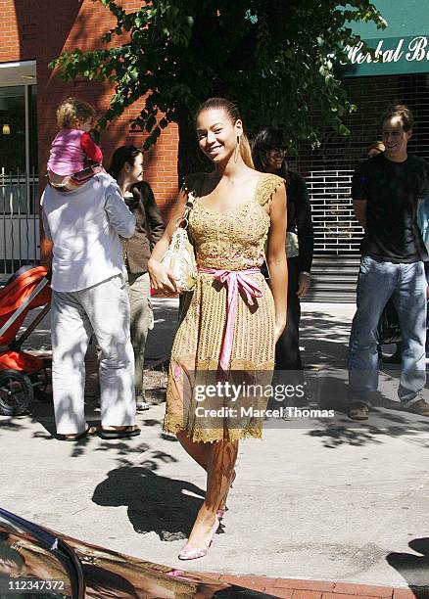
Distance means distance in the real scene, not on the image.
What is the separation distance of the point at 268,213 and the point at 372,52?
18.5ft

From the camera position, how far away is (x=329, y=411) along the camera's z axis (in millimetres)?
7574

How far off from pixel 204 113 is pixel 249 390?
1.27 m

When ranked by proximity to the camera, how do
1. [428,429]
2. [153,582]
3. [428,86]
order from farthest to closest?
[428,86] > [428,429] > [153,582]

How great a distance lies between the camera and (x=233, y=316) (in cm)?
461

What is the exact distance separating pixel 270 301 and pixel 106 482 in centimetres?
179

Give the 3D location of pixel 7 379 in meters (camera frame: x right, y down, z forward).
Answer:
(-1.50, 0.58, 7.45)

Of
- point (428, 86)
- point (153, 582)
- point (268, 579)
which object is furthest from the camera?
point (428, 86)

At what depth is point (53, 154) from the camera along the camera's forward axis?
648 centimetres

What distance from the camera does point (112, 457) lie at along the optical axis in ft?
21.0

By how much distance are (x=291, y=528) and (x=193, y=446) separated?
0.71 metres

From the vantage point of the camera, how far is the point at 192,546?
4.68 m

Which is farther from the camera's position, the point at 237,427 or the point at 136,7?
the point at 136,7

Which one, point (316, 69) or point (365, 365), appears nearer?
point (365, 365)

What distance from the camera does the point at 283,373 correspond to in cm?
746

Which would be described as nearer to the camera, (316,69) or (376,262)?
(376,262)

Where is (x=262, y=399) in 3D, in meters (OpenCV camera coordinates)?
(0.22, 0.46, 4.68)

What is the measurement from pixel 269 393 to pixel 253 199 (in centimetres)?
90

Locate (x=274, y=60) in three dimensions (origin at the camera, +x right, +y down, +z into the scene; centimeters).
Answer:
(51, -203, 874)

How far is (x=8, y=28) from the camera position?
1638 centimetres

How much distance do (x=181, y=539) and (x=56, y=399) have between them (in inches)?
81.2

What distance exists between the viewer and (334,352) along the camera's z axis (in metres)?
10.1

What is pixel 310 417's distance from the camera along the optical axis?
743cm
